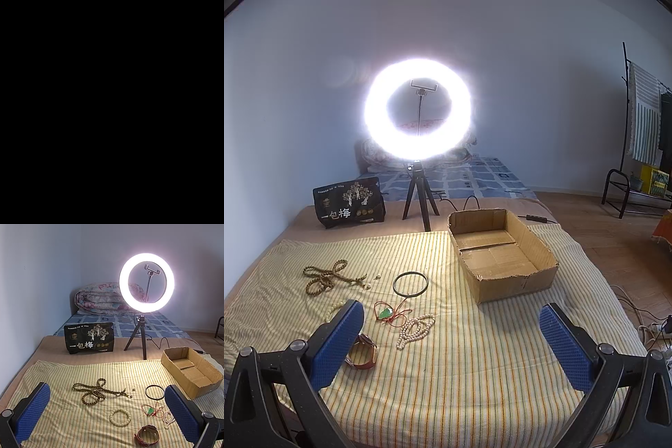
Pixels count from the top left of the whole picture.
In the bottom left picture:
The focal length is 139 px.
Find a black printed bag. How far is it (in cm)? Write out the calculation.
Location: (89, 338)
Edge pixels: (64, 339), (114, 336)
Span in pixels = sqrt((114 - 64)^2 + (339 - 336)^2) = 50 px
Actual span ≈ 23.2 cm
Depth = focal length * actual span / span in pixels = 139 * 23.2 / 50 = 64.5 cm
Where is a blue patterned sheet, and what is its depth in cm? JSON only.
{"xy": [159, 325], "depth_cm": 113.5}
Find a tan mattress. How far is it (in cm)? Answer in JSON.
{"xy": [51, 349], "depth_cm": 68.5}
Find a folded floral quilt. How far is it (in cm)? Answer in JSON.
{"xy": [101, 299], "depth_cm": 129.8}
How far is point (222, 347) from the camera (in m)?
1.408
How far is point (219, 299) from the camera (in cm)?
162.2
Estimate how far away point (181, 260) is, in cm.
145.6
